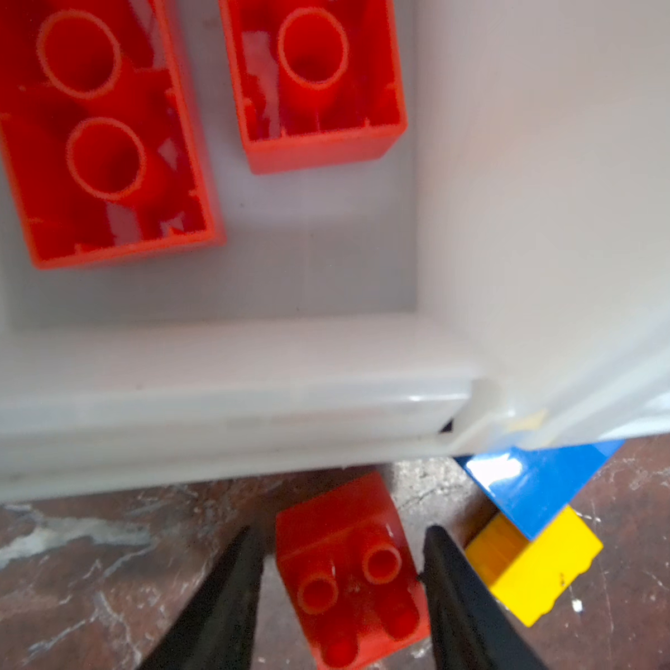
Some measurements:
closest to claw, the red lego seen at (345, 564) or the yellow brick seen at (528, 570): the red lego
